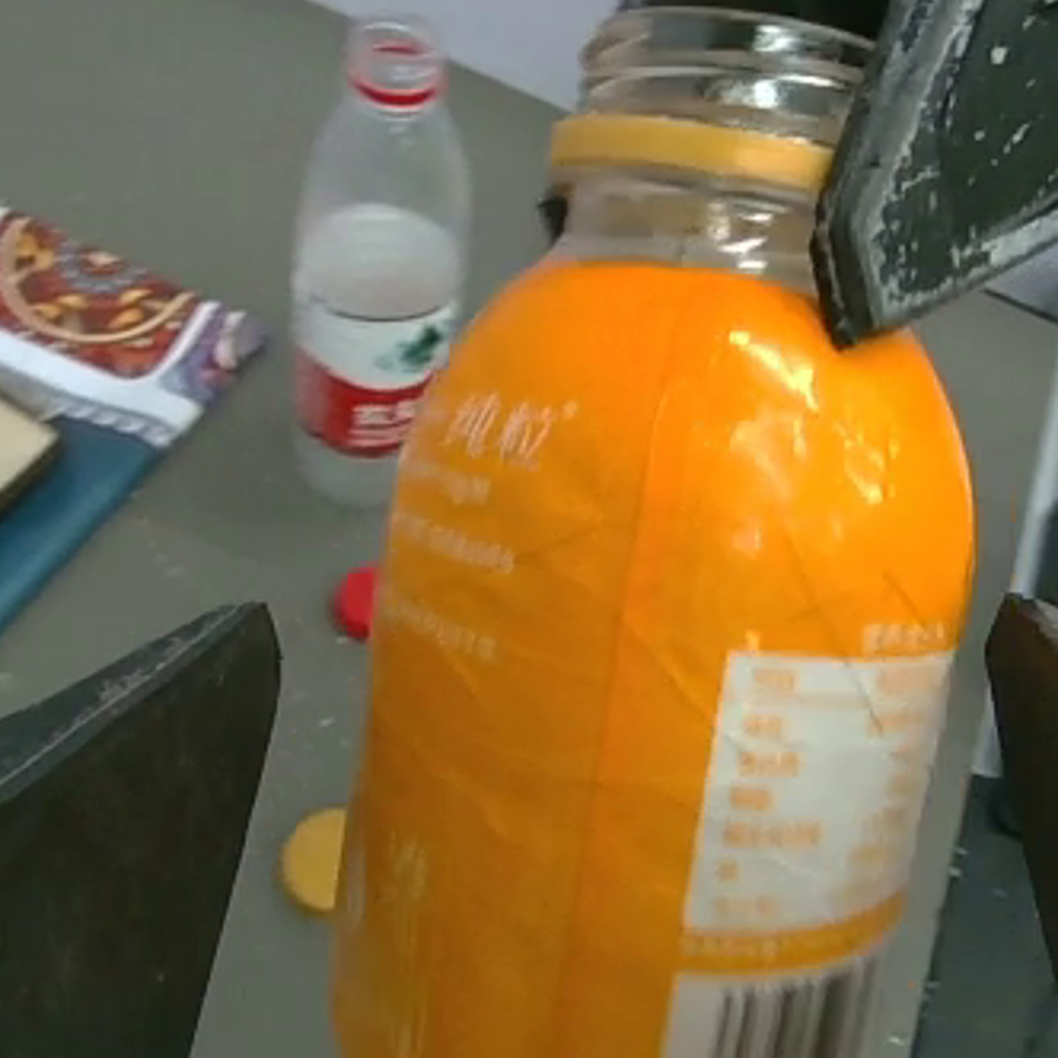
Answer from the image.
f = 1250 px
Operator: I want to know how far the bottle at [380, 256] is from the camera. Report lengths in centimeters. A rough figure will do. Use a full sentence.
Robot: The camera is separated from the bottle at [380, 256] by 45 centimeters.
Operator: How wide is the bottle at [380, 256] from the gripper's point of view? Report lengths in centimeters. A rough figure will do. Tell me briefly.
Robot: The true width of the bottle at [380, 256] is 6 centimeters.
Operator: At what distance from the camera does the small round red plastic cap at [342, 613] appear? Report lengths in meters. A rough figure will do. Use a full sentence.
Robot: The camera is separated from the small round red plastic cap at [342, 613] by 0.52 meters.
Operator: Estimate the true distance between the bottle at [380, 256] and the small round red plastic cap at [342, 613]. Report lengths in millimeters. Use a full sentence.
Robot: The straight-line distance between the bottle at [380, 256] and the small round red plastic cap at [342, 613] is 158 millimeters.
